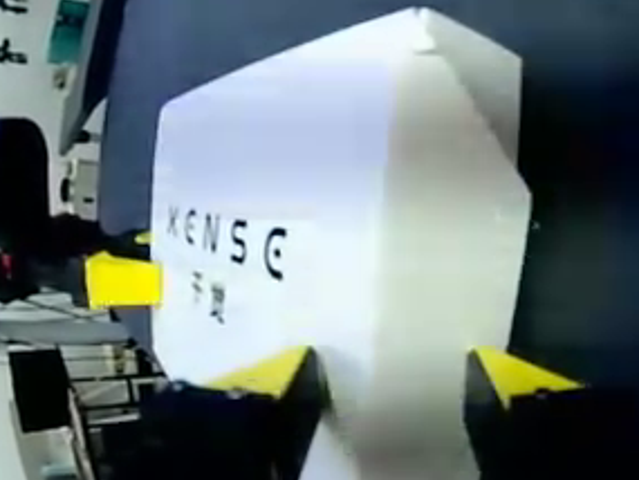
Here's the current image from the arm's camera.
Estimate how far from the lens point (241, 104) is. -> Around 15.8 cm.
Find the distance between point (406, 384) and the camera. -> The camera is 10.8 cm from point (406, 384).
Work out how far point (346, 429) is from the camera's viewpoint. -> About 11.0 cm.
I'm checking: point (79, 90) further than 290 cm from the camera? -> no
